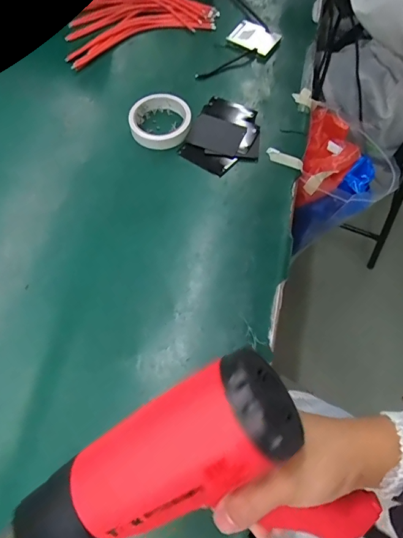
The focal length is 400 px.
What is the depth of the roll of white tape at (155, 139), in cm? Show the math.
Edge pixels: (128, 121), (191, 121)
True span: about 9.5 cm
Span in pixels = 191 - 128 = 63 px
Depth = focal length * true span / span in pixels = 400 * 9.5 / 63 = 60.3 cm
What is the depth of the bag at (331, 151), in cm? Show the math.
Edge pixels: (320, 106), (300, 207)
True span: about 16.2 cm
Span in pixels = sqrt((320 - 300)^2 + (207 - 106)^2) = 103 px
Depth = focal length * true span / span in pixels = 400 * 16.2 / 103 = 62.9 cm
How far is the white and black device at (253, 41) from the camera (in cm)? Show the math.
Edge pixels: (233, 29), (275, 47)
True span: about 7.8 cm
Span in pixels = sqrt((275 - 233)^2 + (47 - 29)^2) = 46 px
Depth = focal length * true span / span in pixels = 400 * 7.8 / 46 = 67.8 cm
